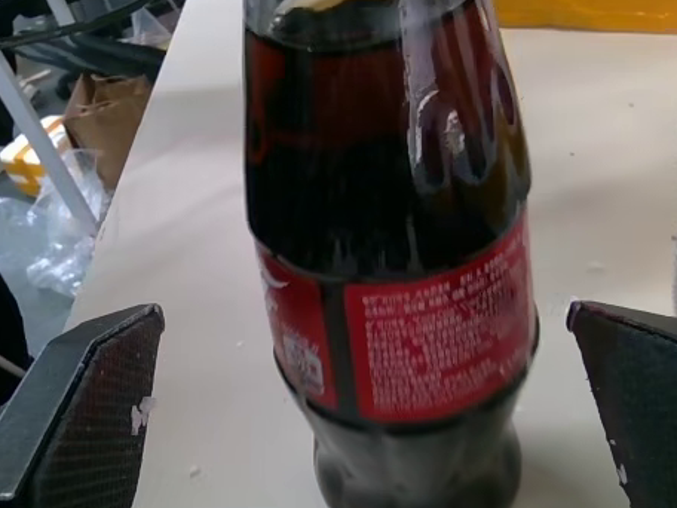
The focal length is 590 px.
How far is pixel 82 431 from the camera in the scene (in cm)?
6.4

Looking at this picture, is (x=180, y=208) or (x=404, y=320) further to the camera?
(x=180, y=208)

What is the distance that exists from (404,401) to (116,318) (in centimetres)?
5.3

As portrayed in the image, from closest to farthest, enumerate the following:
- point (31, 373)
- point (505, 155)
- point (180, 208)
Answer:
point (31, 373)
point (505, 155)
point (180, 208)

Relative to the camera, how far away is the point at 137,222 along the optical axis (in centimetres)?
30.4

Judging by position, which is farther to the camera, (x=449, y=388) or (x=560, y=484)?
(x=560, y=484)

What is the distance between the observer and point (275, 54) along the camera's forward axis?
0.09 meters

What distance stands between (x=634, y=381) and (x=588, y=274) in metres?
0.14

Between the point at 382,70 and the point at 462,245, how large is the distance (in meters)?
0.03

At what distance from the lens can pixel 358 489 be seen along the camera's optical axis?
0.495 feet

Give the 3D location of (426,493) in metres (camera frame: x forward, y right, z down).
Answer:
(0.141, 0.021, 0.058)

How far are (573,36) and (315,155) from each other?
0.35 meters

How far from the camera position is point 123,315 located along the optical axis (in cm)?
8.6

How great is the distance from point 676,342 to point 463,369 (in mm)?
35

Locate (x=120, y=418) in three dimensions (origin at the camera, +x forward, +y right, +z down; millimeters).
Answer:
(76, -30, 22)

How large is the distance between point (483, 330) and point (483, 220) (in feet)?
0.07

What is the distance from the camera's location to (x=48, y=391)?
0.06 meters

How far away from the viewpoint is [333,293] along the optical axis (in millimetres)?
97

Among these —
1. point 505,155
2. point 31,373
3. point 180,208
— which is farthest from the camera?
point 180,208

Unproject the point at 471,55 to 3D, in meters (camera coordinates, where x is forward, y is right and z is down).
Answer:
(0.088, 0.019, -0.028)

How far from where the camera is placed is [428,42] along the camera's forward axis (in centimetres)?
8.6

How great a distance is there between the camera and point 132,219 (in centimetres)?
30.6

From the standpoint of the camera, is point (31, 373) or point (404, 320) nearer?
point (31, 373)
